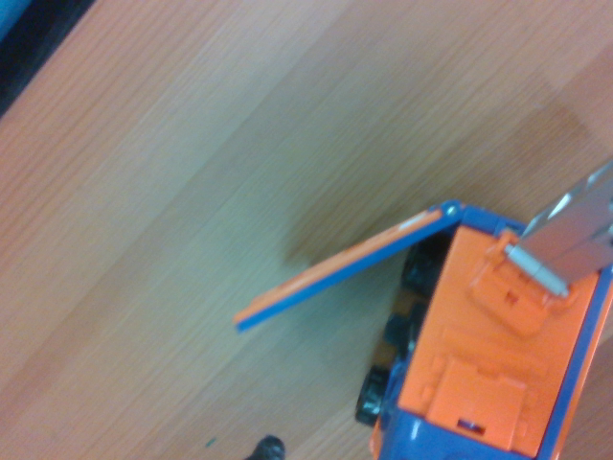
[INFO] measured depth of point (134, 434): 0.208 meters
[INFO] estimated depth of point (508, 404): 0.135 meters
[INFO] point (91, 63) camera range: 0.192 meters
